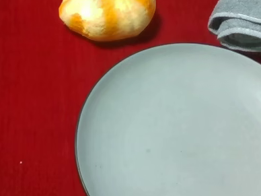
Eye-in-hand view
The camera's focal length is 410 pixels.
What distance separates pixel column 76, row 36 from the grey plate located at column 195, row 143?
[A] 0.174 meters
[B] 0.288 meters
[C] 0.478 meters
[A]
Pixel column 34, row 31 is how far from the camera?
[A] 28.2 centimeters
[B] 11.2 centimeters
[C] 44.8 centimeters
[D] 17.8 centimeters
[C]
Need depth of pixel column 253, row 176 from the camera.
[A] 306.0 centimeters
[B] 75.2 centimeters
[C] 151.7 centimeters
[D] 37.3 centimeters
[D]
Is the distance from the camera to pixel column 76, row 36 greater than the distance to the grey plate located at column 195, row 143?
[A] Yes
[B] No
[A]
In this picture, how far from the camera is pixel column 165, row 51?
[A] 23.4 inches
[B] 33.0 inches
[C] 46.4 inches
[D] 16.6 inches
[D]
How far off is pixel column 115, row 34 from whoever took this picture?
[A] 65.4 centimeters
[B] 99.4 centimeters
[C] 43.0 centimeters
[C]
